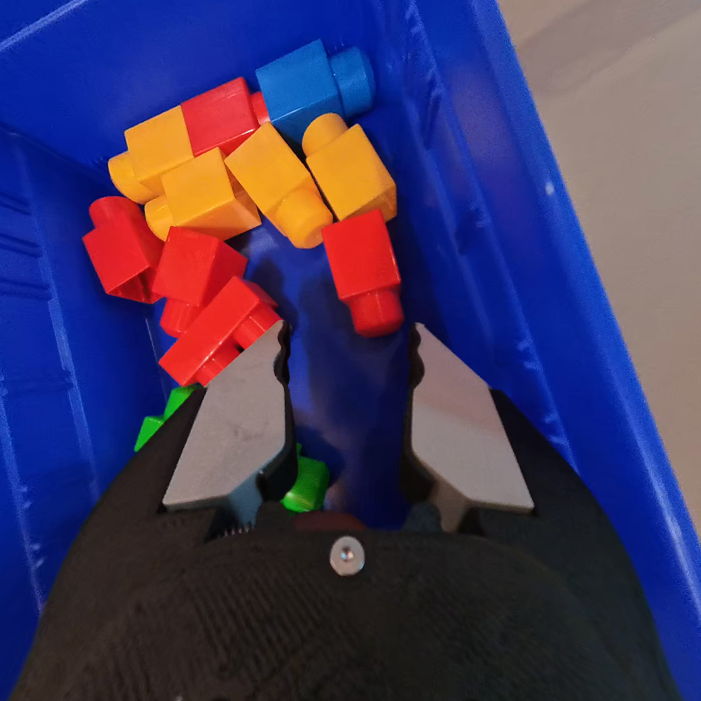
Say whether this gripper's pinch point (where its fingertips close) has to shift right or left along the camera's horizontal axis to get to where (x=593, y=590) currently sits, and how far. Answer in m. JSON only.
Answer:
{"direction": "right", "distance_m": 0.041}

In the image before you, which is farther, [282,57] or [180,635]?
[282,57]

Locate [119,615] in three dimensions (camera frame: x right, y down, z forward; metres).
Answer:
(-0.034, 0.039, 0.043)

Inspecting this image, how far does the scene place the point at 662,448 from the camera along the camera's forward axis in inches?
2.48

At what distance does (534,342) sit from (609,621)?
0.06 metres

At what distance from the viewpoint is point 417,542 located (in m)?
0.05

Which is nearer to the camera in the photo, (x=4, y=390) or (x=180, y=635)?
(x=180, y=635)

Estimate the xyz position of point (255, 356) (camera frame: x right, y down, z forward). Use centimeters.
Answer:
(-3.4, 0.2, 10.5)

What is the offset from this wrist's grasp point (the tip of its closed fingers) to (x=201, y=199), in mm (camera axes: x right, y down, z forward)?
(-80, -66, 5)

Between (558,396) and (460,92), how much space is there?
9.4 centimetres

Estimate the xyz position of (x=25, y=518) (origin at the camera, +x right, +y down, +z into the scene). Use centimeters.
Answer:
(-13.1, 6.8, 11.9)

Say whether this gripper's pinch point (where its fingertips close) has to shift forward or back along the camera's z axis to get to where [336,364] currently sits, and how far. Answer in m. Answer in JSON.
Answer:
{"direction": "forward", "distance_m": 0.024}

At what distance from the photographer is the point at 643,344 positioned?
0.502 ft

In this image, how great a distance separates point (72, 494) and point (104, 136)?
0.632 feet

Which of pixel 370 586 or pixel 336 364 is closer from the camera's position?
pixel 370 586

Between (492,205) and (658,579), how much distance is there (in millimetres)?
104

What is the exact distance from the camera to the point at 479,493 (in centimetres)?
6.3

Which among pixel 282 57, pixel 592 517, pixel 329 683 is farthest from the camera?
pixel 282 57

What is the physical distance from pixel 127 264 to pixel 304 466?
0.488 ft

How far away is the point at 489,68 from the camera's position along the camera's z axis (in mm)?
73

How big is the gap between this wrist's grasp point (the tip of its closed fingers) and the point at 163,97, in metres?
0.16

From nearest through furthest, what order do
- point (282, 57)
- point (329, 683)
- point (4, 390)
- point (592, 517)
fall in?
point (329, 683), point (592, 517), point (4, 390), point (282, 57)

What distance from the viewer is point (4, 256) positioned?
0.14 m

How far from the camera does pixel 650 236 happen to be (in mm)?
153

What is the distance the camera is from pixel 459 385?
0.09 meters

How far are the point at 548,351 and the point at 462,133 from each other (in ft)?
0.24

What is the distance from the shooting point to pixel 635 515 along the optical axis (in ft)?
0.23
